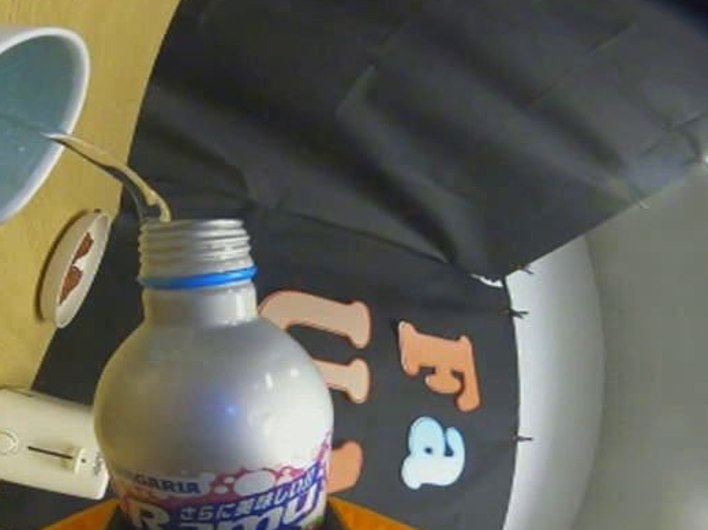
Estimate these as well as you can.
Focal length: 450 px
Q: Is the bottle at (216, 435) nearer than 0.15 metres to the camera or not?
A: yep
